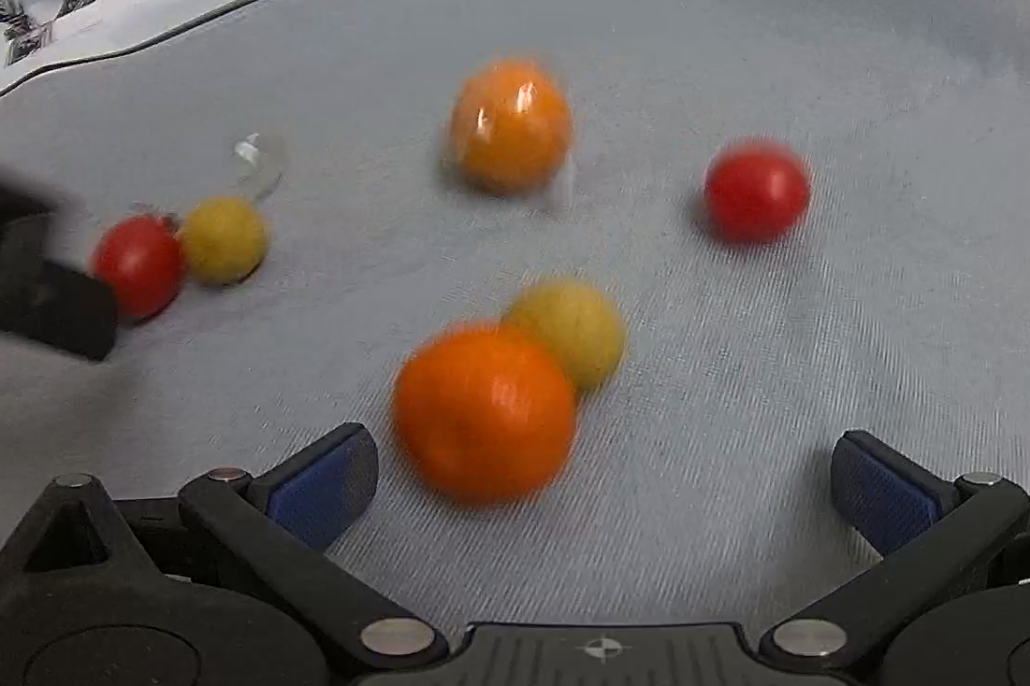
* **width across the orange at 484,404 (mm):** 35
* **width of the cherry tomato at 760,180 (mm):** 29
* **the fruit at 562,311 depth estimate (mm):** 145
